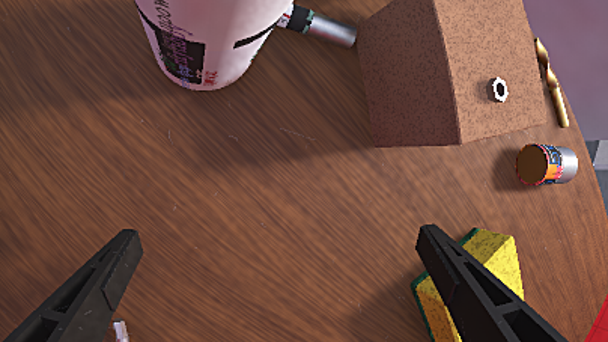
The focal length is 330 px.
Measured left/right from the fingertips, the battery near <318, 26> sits 2.1 centimetres to the right.
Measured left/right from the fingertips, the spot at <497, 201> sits 17.0 centimetres to the right.
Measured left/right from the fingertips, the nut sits 9.9 centimetres to the right.
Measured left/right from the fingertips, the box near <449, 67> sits 6.9 centimetres to the right.
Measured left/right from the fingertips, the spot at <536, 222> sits 23.4 centimetres to the right.
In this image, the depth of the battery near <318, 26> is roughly 16.9 centimetres.
